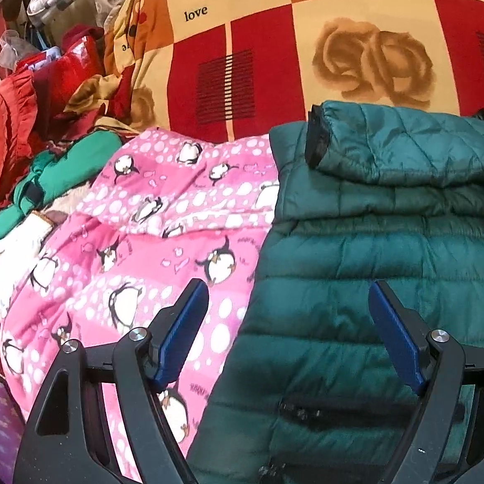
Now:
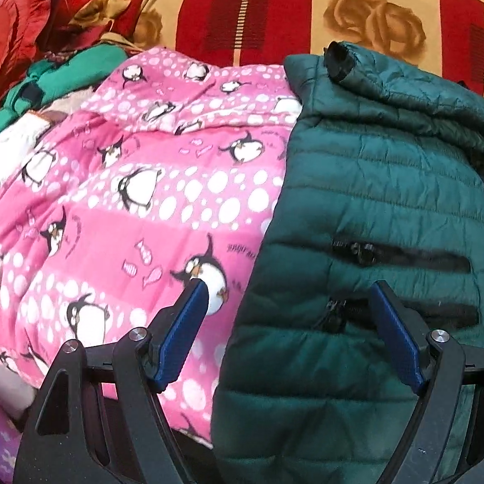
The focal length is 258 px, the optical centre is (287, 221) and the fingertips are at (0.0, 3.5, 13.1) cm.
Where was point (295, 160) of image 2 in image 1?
[257, 292]
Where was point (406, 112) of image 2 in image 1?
[405, 192]
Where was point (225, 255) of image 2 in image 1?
[188, 394]
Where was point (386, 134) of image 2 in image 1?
[380, 227]
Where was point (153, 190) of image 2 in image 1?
[134, 311]
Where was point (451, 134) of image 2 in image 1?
[469, 207]
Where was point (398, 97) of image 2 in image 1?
[391, 176]
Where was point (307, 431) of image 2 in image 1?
out of view
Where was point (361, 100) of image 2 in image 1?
[344, 188]
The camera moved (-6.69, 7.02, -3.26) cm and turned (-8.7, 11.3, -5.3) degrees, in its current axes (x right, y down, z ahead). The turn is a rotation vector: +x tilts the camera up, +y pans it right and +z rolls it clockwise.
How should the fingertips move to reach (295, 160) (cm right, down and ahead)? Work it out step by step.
Match in image 1: (257, 292)
Lens distortion: small
Without the rotation = (257, 292) rotated by (8.7, -11.3, 5.3) degrees = (200, 248)
Shift in x = 200 - 295 = -95 px
Pixels from centre = 200 - 287 = -87 px
Depth = (focal length × move right - pixels from centre × move ahead) / shift = (258 × (-6.69) - (-87) × (-3.26)) / (-95) = (-1726.02 - 283.62) / (-95) = -2009.64 / (-95) = 21.2 cm
Right of the camera = (x - centre x) × depth / focal length = (295 - 287) × 21.2 / 258 = 0.7 cm
Down from the camera = (y - centre y) × depth / focal length = (160 - 221) × 21.2 / 258 = -5.0 cm
From the fingertips = (right, down, depth) - fingertips = (0.7, -5.0, 21.2) - (0.0, 3.5, 13.1) = (0.7, -8.5, 8.1) cm
Would closing now pinch that exact spot? no
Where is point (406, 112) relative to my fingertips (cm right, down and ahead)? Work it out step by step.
Match in image 1: (405, 192)
Lens distortion: too large to triangulate
Depth ≈ 23.8 cm
Right of the camera ≈ 12.8 cm
Down from the camera ≈ -11.8 cm
From the fingertips = (right, down, depth) - fingertips = (12.8, -11.8, 23.8) - (0.0, 3.5, 13.1) = (12.8, -15.3, 10.7) cm
Would closing now pinch that exact spot? no
